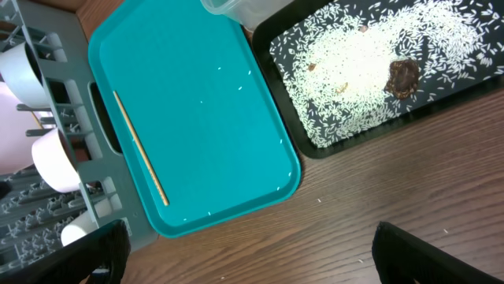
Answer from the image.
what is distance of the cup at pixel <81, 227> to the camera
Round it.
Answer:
The range from the camera to the cup at pixel <81, 227> is 16 inches.
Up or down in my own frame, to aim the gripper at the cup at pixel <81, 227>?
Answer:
In gripper coordinates, pointing straight at the cup at pixel <81, 227> requires the gripper to move down.
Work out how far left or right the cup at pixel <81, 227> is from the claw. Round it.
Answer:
Taken left-right from the claw, the cup at pixel <81, 227> is located 11 inches to the left.
